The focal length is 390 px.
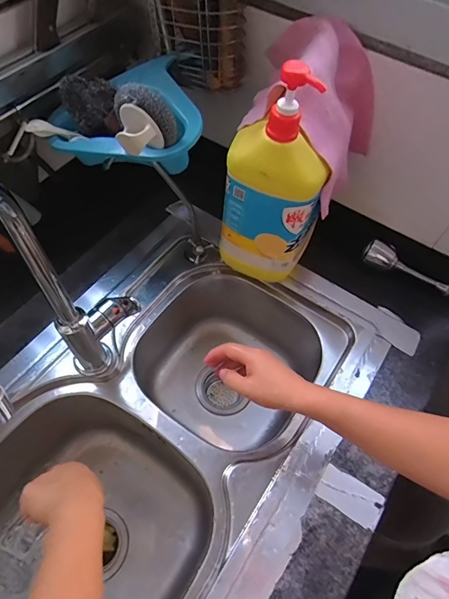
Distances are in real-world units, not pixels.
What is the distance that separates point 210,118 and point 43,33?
0.967ft

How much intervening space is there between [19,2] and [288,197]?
42.3cm

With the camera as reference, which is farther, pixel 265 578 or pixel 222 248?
pixel 222 248

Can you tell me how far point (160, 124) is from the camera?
0.479 meters

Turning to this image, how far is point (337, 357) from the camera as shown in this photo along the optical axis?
0.613 m

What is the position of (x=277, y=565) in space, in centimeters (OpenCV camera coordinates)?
(6.3, 31.5, 44.4)

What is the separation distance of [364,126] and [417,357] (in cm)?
36.0

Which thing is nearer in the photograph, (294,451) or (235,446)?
(294,451)

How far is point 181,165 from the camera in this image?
1.790 feet

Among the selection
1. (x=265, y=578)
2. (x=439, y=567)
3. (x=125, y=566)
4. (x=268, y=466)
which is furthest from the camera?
(x=125, y=566)

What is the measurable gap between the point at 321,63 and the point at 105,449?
662 millimetres

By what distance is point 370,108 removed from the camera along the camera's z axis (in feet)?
1.844

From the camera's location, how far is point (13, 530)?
16.86 inches

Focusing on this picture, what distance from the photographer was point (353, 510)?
0.482 metres

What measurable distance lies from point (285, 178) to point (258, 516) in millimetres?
419

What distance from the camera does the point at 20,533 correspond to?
423mm

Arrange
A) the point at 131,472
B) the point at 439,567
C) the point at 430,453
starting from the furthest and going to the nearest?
1. the point at 131,472
2. the point at 430,453
3. the point at 439,567

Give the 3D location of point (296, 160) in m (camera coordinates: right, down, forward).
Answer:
(0.086, -0.166, 0.476)

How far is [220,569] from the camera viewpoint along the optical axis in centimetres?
43.9

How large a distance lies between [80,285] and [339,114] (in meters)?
0.466

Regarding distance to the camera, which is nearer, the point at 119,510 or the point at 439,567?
the point at 439,567

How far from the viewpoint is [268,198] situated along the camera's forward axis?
51.4cm

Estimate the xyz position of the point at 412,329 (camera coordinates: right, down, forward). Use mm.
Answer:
(308, 51, 640)
